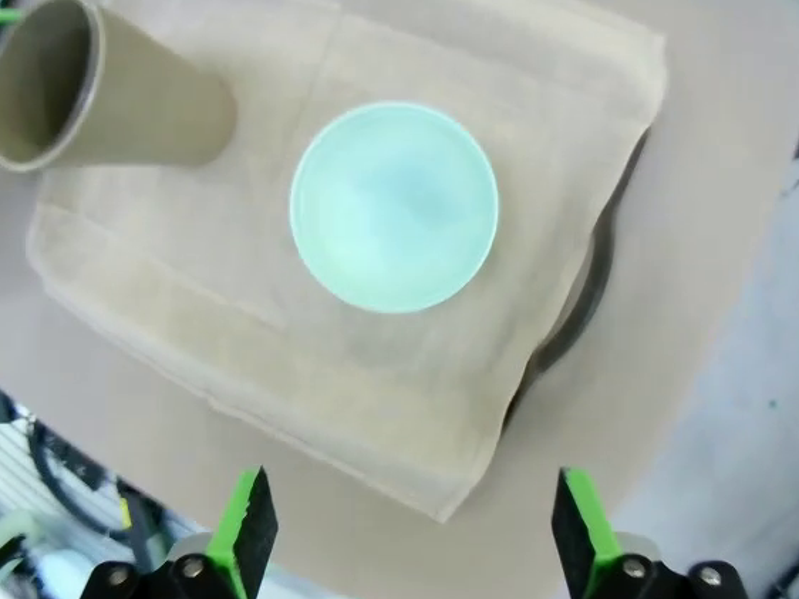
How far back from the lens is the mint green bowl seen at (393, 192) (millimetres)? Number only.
277
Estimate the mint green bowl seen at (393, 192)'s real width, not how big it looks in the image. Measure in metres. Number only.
0.115
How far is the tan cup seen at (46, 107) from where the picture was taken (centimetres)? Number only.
22.6
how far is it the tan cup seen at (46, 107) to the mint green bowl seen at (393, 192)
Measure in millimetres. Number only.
212
